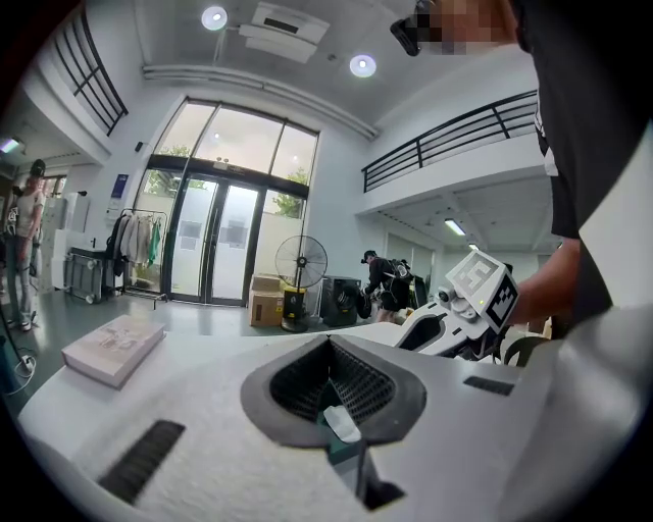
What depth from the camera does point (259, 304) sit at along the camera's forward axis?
7.235 feet

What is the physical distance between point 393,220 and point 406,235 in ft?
2.599

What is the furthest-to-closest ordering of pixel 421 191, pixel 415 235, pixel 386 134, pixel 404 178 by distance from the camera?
pixel 415 235 → pixel 386 134 → pixel 404 178 → pixel 421 191

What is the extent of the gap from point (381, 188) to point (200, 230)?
12.551 ft

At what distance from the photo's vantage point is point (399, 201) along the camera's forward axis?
2770 millimetres

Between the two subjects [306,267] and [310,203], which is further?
[310,203]

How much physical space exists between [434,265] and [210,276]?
7.402 m

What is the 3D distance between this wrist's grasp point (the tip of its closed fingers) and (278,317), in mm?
2560

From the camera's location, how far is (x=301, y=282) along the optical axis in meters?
2.589

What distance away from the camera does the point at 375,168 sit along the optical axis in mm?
3469

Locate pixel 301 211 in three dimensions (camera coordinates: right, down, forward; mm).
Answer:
(-579, -1084, 3411)

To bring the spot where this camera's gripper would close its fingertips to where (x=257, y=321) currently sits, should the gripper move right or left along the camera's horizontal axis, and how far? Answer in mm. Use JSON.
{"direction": "left", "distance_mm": 1089}

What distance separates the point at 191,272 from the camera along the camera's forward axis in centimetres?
238.2

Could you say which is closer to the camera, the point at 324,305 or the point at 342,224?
the point at 324,305

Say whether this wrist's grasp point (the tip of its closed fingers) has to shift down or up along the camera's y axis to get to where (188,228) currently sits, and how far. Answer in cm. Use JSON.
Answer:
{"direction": "up", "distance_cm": 62.5}

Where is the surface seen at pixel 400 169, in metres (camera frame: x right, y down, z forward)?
(1.571, -1.908, 2.841)

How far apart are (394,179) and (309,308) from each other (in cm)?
320.6

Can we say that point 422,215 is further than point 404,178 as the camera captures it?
Yes

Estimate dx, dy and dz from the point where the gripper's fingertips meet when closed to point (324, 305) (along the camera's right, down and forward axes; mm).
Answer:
(-42, 803, 2644)

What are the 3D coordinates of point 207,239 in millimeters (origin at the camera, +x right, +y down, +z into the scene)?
(-2285, -379, 2515)

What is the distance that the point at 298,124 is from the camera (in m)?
3.231

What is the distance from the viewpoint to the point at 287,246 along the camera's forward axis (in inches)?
99.63

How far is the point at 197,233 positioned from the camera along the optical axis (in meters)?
2.415

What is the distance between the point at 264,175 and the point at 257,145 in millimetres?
835

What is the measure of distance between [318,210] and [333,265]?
1299 mm

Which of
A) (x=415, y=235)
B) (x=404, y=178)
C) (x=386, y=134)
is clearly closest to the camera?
(x=404, y=178)

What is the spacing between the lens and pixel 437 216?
341.8 cm
